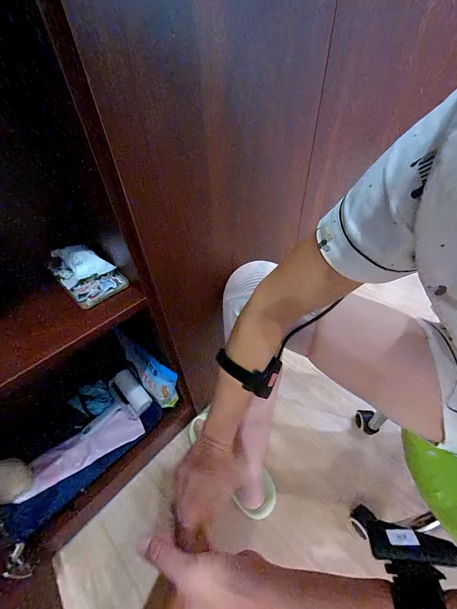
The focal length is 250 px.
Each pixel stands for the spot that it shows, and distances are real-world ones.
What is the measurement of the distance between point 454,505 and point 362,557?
0.941ft

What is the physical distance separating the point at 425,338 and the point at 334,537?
483mm

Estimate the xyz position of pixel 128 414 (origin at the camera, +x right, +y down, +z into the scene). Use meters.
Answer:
(-0.238, 0.264, 0.602)

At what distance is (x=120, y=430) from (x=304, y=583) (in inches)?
18.75

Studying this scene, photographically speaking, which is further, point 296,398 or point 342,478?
point 296,398

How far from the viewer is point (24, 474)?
50.4cm

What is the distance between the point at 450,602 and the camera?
197 millimetres

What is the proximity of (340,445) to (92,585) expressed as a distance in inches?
24.01

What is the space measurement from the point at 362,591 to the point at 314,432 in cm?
48.5

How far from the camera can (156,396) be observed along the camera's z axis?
1.907ft

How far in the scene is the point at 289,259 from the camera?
342 mm

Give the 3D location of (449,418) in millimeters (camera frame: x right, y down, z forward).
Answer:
(309, 159, 349)

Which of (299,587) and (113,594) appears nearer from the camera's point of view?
(299,587)

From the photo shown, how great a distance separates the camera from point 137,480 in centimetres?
62.2

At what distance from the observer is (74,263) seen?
378mm

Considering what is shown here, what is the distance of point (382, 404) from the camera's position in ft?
1.282

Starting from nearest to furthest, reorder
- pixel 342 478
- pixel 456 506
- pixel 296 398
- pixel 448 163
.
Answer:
pixel 448 163, pixel 456 506, pixel 342 478, pixel 296 398

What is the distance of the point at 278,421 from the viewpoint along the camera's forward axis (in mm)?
697

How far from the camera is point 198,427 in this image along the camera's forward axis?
66.5 centimetres

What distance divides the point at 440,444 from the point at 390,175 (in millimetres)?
407

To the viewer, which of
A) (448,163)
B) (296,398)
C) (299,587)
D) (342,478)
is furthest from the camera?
(296,398)

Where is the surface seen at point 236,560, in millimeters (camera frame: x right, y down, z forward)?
(8, 259, 254)

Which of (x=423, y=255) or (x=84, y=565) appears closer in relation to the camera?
(x=423, y=255)
